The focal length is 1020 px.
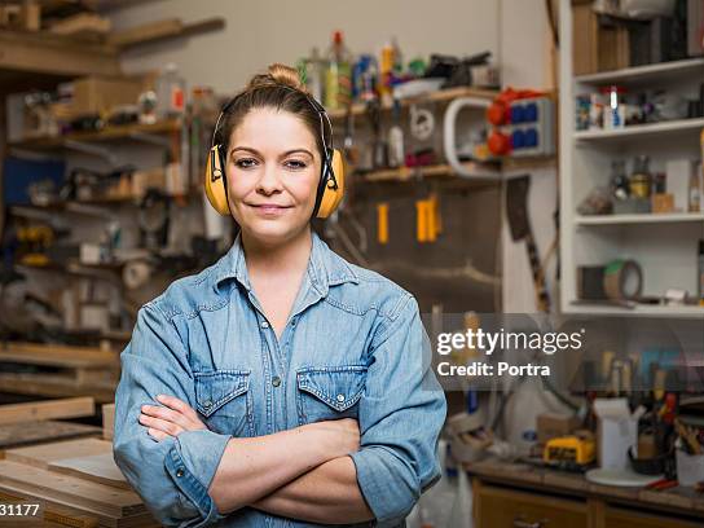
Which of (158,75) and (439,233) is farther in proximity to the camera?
(158,75)

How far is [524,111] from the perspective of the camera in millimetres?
3819

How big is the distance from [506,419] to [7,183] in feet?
12.0

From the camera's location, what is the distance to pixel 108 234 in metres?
5.77

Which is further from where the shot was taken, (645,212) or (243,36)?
(243,36)

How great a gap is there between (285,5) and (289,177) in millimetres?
3667

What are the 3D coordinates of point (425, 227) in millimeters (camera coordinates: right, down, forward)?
(304, -153, 4243)

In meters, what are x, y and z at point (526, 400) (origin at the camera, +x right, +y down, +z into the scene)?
(0.71, 0.55, 4.14)

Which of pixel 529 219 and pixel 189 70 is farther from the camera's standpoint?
pixel 189 70

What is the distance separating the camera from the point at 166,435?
1.61 metres

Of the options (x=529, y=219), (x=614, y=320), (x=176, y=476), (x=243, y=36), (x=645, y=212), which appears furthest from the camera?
(x=243, y=36)

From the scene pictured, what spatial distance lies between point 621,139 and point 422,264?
1.10 meters

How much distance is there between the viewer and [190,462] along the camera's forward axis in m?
1.58

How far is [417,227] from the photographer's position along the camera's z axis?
171 inches

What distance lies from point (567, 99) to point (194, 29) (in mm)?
2673

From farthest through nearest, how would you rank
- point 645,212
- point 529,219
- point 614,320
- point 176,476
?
1. point 529,219
2. point 645,212
3. point 614,320
4. point 176,476

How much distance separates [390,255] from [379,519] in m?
2.92

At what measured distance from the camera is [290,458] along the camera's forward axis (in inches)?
63.1

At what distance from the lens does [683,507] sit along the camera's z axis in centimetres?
305

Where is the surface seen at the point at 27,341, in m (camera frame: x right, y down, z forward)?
(-1.83, 0.44, 5.77)

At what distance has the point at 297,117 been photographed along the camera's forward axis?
1726 mm

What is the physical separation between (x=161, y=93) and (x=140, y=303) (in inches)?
45.8

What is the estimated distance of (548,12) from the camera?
12.9ft
